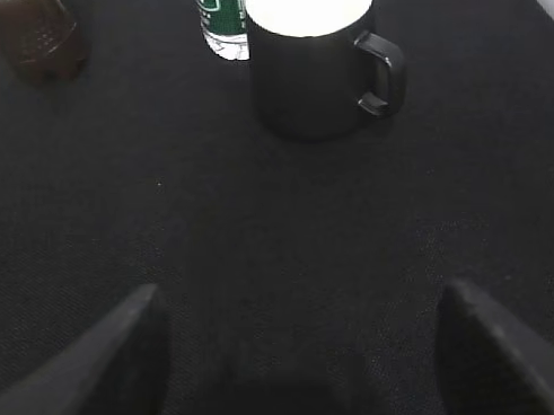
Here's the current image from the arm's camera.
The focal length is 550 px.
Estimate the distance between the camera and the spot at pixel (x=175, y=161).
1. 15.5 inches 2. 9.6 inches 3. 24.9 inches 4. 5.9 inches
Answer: 1. 15.5 inches
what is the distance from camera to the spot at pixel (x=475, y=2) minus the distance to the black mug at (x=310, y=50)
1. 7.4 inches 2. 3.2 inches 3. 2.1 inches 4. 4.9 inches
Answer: 4. 4.9 inches
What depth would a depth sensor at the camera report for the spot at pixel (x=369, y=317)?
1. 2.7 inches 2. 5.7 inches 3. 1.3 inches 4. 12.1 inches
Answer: 4. 12.1 inches
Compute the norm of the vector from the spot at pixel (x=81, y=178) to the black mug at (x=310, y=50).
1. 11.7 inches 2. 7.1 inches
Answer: 2. 7.1 inches
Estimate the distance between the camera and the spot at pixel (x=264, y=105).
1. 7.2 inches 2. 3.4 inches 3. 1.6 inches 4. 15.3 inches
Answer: 4. 15.3 inches
